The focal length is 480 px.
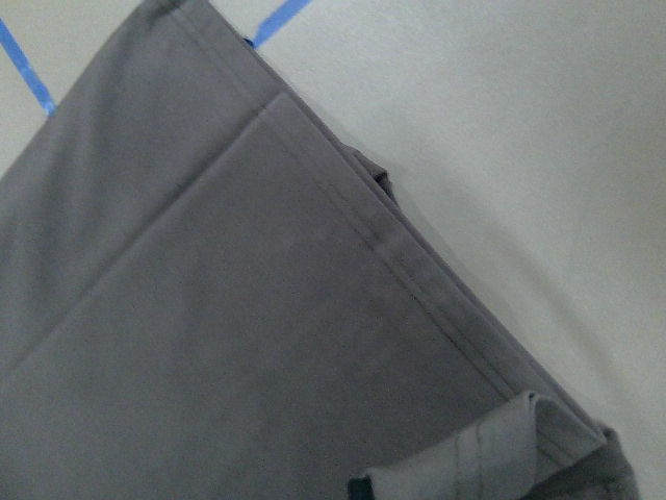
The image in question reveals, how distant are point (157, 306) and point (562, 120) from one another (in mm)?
243

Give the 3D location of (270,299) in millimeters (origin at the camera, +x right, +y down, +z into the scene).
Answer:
(-36, 28, 268)

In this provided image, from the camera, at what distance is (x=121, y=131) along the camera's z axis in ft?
0.960

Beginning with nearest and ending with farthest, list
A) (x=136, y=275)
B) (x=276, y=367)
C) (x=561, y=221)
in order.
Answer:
1. (x=561, y=221)
2. (x=276, y=367)
3. (x=136, y=275)

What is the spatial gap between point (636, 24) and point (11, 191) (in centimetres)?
37.2

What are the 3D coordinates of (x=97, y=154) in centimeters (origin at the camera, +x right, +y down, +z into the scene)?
(-14.6, -5.8, 29.6)

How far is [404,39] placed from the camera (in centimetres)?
25.7

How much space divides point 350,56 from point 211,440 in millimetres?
229

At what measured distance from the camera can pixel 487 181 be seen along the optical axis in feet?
0.808

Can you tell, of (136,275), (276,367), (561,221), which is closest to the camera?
(561,221)

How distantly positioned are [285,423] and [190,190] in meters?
0.143

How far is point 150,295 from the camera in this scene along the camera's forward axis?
0.286 m

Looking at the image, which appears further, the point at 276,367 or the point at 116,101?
the point at 116,101

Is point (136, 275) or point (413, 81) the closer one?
point (413, 81)

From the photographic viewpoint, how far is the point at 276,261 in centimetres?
26.7

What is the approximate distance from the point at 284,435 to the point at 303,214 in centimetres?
12.2

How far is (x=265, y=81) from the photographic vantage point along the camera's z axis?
10.65 inches

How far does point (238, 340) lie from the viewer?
0.272m

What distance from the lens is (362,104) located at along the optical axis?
261mm

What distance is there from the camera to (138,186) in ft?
0.947

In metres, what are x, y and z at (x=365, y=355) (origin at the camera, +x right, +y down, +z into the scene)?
(0.017, 0.057, 0.254)

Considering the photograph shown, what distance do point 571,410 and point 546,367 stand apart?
2.3 cm

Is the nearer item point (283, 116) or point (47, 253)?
point (283, 116)
